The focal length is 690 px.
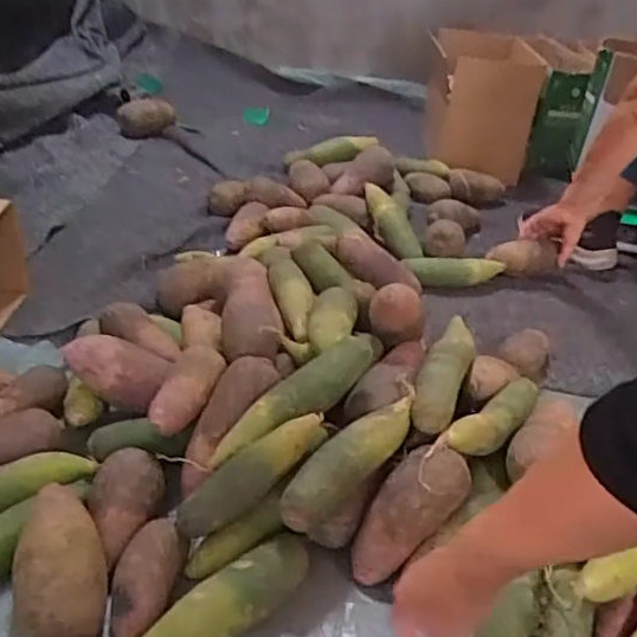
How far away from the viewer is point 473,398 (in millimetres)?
888

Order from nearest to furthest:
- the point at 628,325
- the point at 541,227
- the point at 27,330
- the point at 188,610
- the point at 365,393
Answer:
the point at 188,610
the point at 365,393
the point at 27,330
the point at 628,325
the point at 541,227

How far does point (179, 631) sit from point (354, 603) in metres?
0.180

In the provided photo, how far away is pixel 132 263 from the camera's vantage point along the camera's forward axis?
1.235 m

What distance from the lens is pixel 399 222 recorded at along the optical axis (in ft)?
4.564

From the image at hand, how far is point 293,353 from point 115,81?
1.367 m

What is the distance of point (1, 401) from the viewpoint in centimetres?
85.5

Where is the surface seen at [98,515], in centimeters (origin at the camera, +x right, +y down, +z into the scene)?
(-22.8, 20.5, 71.9)

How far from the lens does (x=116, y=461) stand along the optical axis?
30.05 inches

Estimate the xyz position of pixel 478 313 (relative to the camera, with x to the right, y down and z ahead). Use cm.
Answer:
(27.8, -0.9, 120.4)

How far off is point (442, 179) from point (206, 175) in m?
0.549

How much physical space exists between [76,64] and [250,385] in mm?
1471

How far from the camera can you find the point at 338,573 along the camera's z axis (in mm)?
734

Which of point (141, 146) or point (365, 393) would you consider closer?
point (365, 393)

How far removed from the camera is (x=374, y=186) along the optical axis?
1424mm

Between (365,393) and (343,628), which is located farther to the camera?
(365,393)

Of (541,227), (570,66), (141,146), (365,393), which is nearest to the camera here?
(365,393)

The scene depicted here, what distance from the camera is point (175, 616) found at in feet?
2.132

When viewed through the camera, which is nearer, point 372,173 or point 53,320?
point 53,320

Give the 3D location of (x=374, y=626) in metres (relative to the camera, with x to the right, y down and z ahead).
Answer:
(0.057, 0.312, 0.700)

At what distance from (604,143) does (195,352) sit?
733 mm

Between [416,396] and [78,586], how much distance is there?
1.351 feet

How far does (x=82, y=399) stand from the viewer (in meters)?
0.890
